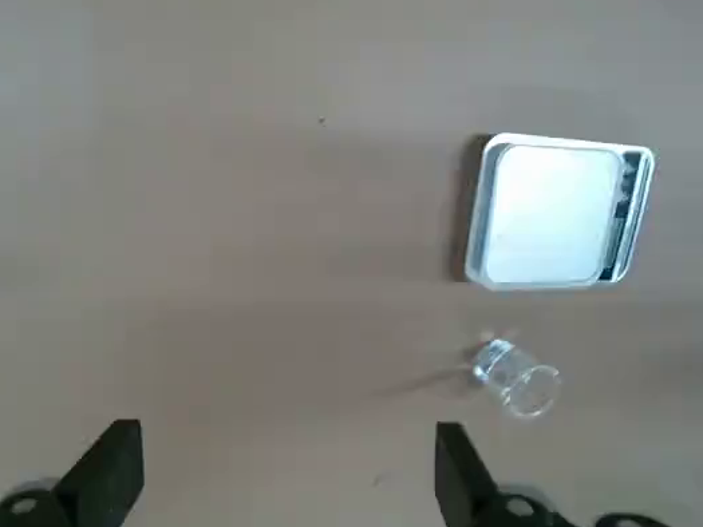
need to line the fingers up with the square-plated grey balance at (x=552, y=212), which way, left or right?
right
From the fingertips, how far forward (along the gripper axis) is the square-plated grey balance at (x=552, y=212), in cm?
36.1 centimetres
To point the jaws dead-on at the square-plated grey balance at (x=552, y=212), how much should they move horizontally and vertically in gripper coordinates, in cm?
right: 22.8 centimetres, up: 5.6 centimetres
